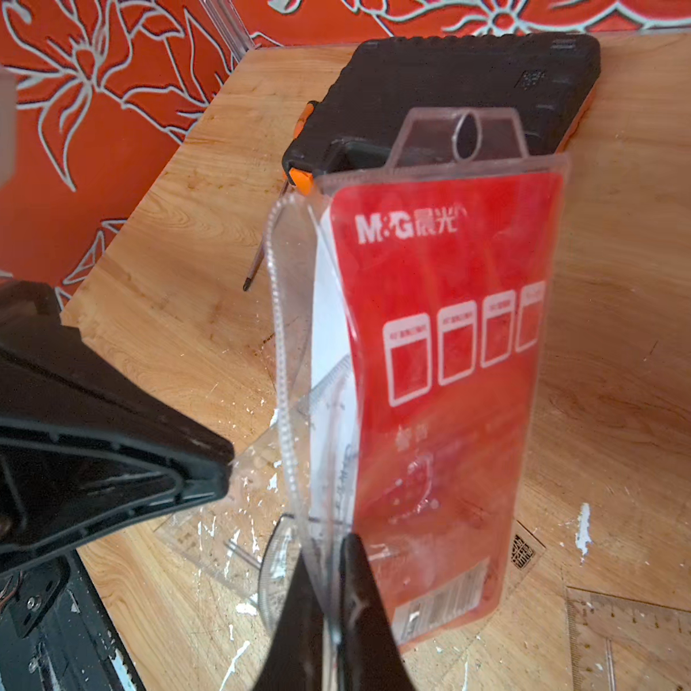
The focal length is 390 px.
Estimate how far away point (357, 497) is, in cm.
9.0
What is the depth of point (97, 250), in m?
0.692
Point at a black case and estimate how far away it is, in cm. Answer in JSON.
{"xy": [535, 73], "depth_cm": 33.5}
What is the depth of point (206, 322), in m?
0.473
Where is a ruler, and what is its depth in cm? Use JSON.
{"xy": [665, 639], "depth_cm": 21.1}
